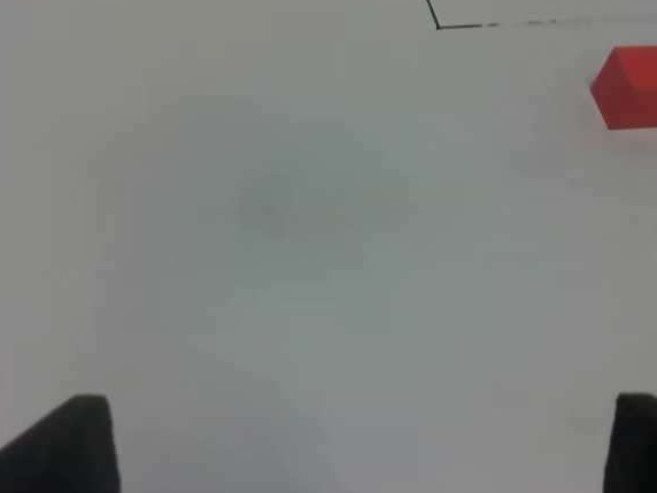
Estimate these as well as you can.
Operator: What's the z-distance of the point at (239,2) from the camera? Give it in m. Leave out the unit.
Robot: 0.529
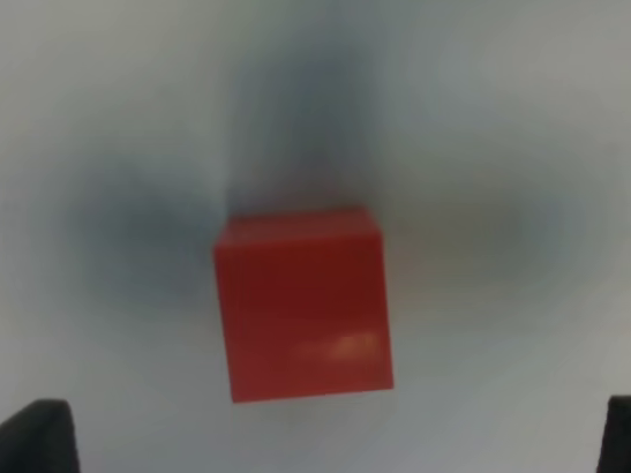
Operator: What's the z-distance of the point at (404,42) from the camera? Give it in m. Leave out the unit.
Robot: 0.190
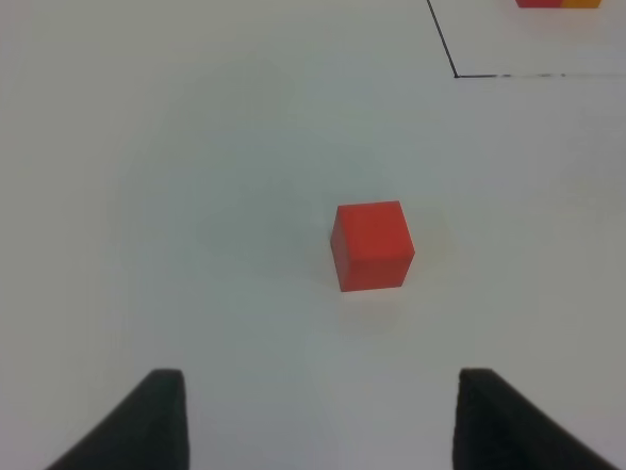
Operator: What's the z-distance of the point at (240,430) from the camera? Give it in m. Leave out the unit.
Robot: 0.355
